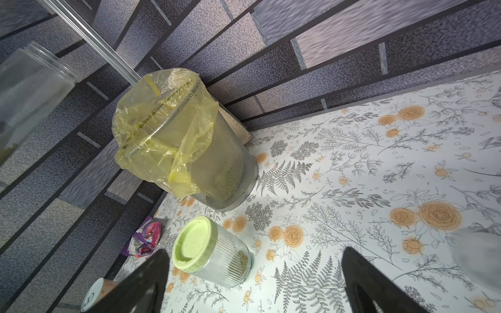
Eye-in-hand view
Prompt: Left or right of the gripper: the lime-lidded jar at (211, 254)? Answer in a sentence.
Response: The lateral correction needed for the lime-lidded jar at (211, 254) is to the left.

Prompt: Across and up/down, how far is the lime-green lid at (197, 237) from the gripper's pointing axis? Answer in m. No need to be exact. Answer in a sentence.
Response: To line the gripper up with the lime-green lid at (197, 237) in its own frame, it should move 0.09 m to the left and 0.15 m down.

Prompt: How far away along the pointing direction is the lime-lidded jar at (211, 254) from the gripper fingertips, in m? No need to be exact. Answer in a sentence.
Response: The forward offset of the lime-lidded jar at (211, 254) from the gripper's fingertips along the gripper's axis is 0.12 m.

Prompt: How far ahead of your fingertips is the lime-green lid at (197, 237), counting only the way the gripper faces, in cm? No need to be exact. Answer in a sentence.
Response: The gripper's remaining advance to be level with the lime-green lid at (197, 237) is 14 cm.

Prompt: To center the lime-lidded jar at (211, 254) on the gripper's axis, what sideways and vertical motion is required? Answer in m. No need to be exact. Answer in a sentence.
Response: The in-plane displacement from the gripper axis to the lime-lidded jar at (211, 254) amounts to 0.07 m to the left and 0.16 m down.

